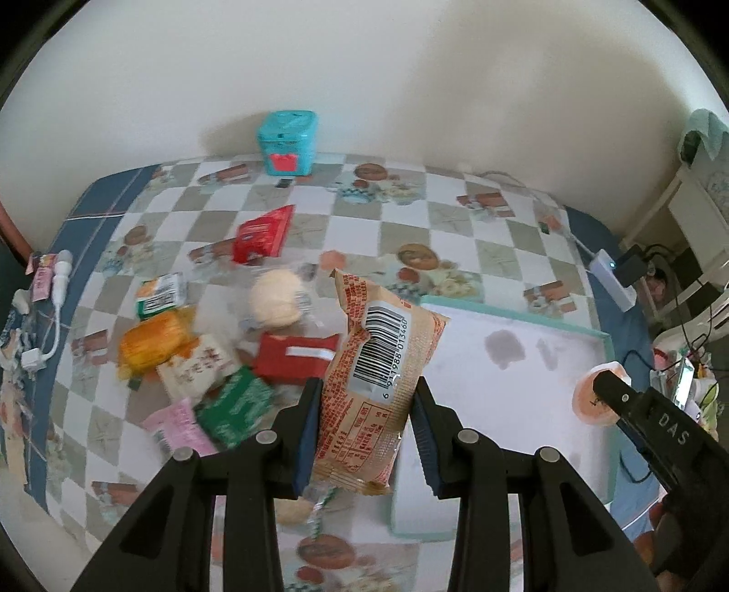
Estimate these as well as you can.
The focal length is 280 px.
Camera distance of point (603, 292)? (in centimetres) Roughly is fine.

35cm

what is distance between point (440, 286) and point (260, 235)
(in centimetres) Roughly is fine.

21cm

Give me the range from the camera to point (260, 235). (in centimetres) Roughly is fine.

27cm

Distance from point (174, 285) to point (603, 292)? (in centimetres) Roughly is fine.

64cm

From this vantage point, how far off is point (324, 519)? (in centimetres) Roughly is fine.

20cm

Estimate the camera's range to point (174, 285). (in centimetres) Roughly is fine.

27cm

